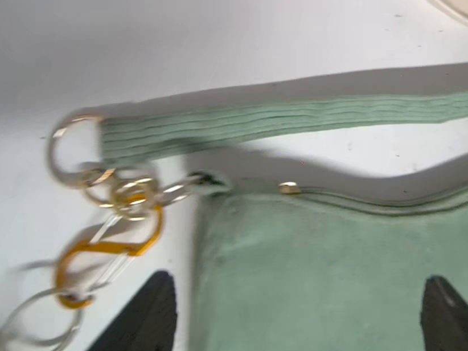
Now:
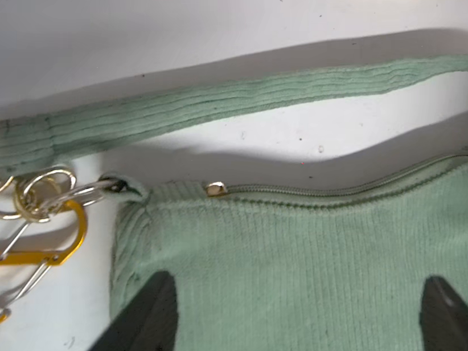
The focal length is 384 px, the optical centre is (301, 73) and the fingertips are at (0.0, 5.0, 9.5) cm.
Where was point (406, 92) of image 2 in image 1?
[467, 122]
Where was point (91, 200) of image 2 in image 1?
[179, 196]
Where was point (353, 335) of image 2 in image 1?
[408, 343]
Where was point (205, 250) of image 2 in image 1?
[280, 242]
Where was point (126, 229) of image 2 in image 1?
[215, 216]
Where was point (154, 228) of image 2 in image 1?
[239, 216]
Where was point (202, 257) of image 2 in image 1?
[278, 248]
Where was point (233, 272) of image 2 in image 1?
[303, 266]
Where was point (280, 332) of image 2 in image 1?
[341, 331]
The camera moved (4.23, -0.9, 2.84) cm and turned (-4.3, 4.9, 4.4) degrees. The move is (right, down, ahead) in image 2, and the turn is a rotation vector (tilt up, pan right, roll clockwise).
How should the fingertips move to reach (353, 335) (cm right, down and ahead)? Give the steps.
Same point in image 1: (408, 343)
Lens distortion: small
With the camera's turn undone = (408, 343) rotated by (4.3, -4.9, -4.4) degrees = (387, 290)
Disparity in y = 290 − 335 = -45 px
Pixels from centre = 290 − 73 = 217 px
Depth = (focal length × move down − pixels from centre × move ahead) / disparity = (384 × (-0.9) − 217 × 2.84) / (-45) = (-345.6 − 616.28) / (-45) = -961.88 / (-45) = 21.4 cm
Right of the camera ≈ 2.9 cm
Down from the camera ≈ 13.7 cm
Offset = (right, down, depth) − fingertips = (2.9, 13.7, 21.4) − (0.0, 5.0, 9.5) = (2.9, 8.7, 11.9) cm
Is that point where the fingertips would close? no
